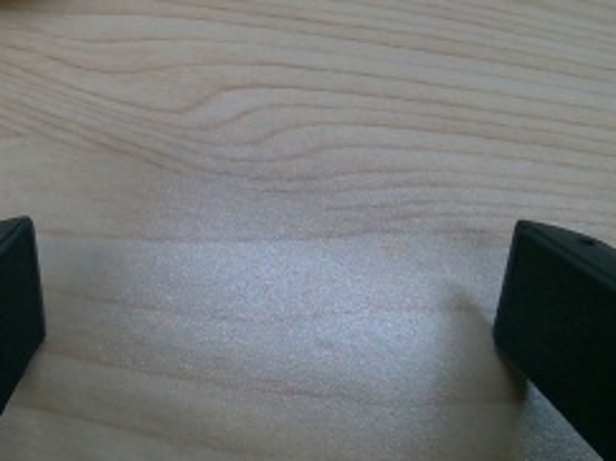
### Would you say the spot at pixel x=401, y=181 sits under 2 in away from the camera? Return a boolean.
False

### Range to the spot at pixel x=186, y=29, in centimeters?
13.1 cm

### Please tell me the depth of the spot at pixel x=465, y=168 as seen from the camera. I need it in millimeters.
123 mm

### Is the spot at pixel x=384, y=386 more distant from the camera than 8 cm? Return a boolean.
True

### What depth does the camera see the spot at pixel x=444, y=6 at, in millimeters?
145 mm

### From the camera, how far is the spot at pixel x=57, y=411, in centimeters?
8.9 cm

